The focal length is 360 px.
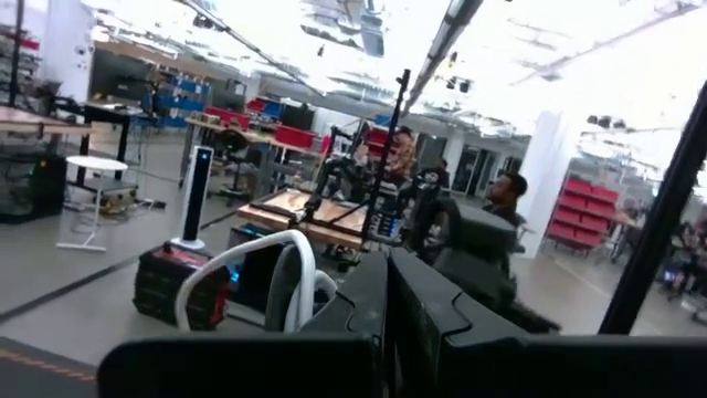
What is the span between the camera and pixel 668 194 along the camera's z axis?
22.51 inches

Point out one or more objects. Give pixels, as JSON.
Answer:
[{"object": "cord", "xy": [261, 242]}]

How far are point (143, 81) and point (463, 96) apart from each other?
4.139 m

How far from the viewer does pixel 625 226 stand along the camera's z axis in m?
4.878

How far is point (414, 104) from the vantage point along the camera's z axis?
5.293 m

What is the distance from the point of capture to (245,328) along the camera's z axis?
2.259 metres

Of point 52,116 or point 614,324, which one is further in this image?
point 52,116

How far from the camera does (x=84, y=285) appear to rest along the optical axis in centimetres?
233.0

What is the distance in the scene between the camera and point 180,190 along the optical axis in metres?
4.988

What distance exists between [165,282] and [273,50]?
4.279 meters

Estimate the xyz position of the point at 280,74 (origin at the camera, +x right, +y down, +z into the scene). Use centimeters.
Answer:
(-114.8, -193.1, 541.3)

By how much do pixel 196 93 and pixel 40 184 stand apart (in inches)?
105.74

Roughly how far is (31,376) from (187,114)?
4.401 m

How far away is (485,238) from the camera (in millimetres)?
285

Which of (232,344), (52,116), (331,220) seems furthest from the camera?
(52,116)

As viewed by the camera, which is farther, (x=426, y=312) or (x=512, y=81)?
(x=512, y=81)

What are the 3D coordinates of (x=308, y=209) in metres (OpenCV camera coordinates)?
(-0.307, 0.049, 2.347)

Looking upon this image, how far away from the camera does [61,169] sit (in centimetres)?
323.5
